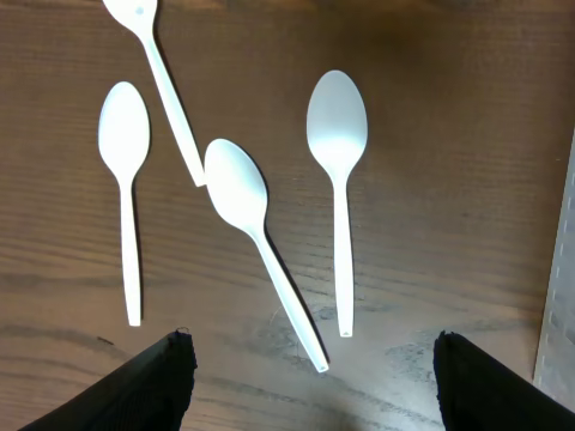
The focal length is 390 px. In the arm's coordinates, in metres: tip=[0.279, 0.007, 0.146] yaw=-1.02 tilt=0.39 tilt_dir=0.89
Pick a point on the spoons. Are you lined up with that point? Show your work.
Spoons: at (336, 180)
Going straight down, the gripper lands at: (340, 246)
Error right in the picture ≈ -0.003 m
Error up in the picture ≈ 0.043 m
Picture right, in the arm's axes = (cos(yaw), sin(yaw)) = (cos(-1.02), sin(-1.02)) = (0.523, -0.852)
Picture up, in the arm's axes = (-sin(yaw), cos(yaw)) = (0.852, 0.523)
Move = error right × picture right + error up × picture up = -0.003 × (0.523, -0.852) + 0.043 × (0.852, 0.523) = (0.035, 0.025) m
New position = tip + move = (0.279, 0.007) + (0.035, 0.025) = (0.314, 0.032) m
Length of the move = √(0.035² + 0.025²) = 0.043 m
Lined up (within 0.02 m)? 0.043 ≥ 0.02, so no
